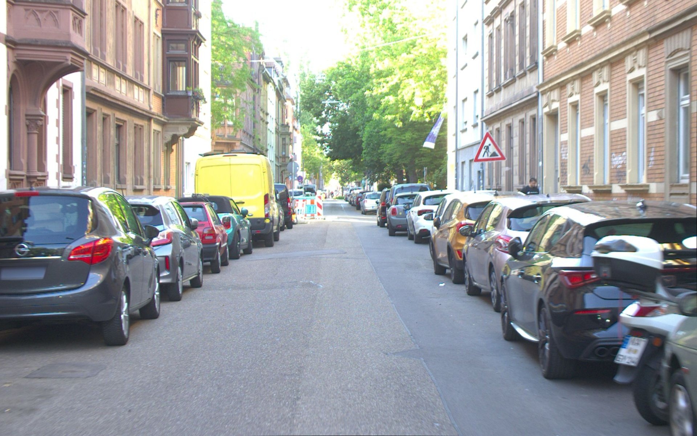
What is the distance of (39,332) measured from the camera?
41.2 ft

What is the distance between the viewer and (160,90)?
42155mm

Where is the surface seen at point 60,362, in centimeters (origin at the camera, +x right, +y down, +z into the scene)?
(-270, 140, 1175)

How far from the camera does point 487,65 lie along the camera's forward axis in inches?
1974

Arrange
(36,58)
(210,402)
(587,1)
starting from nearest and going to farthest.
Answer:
(210,402)
(36,58)
(587,1)

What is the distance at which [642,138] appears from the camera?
78.3ft

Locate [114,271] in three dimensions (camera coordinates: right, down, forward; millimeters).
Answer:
(-2195, 546, 11800)

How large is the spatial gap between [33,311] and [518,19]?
3069 centimetres

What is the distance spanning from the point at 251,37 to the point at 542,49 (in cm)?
3625

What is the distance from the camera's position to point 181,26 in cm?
4593

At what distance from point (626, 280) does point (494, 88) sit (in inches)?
1571

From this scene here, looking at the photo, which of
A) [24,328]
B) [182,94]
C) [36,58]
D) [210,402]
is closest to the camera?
[210,402]

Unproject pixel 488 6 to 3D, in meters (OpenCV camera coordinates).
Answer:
(5.70, -8.24, 49.87)

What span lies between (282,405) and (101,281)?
3330mm

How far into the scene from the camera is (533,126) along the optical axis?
38.1 meters

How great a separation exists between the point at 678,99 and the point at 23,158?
12.7 meters

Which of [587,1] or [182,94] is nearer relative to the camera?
[587,1]

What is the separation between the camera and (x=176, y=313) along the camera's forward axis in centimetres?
1625

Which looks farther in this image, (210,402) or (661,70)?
(661,70)

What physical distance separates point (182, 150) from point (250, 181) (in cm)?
1592

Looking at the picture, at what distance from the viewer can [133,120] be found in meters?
37.3

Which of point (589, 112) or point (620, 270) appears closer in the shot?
point (620, 270)

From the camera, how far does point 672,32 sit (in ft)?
69.3
